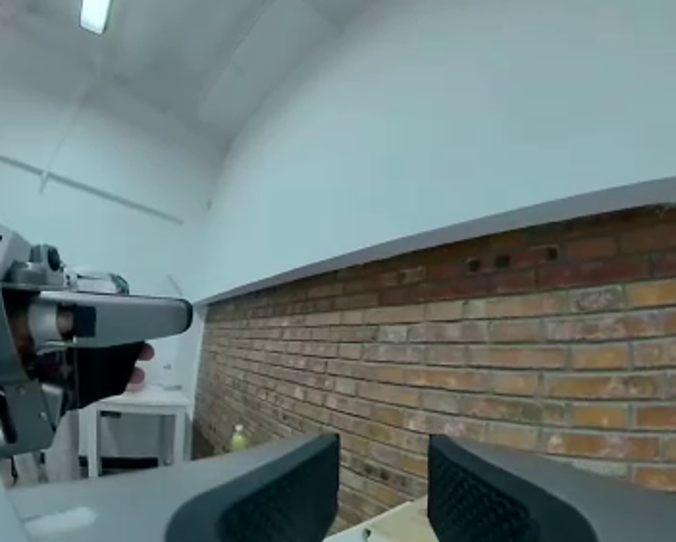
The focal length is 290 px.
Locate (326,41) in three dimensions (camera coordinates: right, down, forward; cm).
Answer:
(-12.6, -158.5, 177.6)

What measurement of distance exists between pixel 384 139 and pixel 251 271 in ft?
2.93

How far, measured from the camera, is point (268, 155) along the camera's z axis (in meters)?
1.78

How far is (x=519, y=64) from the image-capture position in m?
0.58

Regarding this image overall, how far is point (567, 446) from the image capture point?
1.316 feet

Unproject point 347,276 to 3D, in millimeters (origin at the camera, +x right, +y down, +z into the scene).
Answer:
(35, 21, 1078)

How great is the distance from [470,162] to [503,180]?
106 millimetres

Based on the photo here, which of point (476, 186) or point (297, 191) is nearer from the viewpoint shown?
point (476, 186)

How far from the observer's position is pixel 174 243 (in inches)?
99.94

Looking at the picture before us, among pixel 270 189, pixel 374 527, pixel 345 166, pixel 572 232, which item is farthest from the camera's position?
pixel 270 189

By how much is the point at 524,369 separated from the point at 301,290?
976 mm

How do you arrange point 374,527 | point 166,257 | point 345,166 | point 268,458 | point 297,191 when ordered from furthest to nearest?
point 166,257, point 297,191, point 345,166, point 374,527, point 268,458

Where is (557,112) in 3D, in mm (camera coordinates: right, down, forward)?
(450, -351, 478)

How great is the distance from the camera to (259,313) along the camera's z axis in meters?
1.59

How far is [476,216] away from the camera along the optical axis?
1.873 ft

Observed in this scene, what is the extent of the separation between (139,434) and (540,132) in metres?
2.92

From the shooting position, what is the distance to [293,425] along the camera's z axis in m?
1.09

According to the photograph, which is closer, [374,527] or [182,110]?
[374,527]

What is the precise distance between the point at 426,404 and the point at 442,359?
12.5cm

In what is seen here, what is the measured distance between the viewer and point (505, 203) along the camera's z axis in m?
0.53

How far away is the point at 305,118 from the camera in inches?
59.81

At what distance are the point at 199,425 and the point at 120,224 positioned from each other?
1757 millimetres

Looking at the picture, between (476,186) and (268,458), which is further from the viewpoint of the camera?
(476,186)
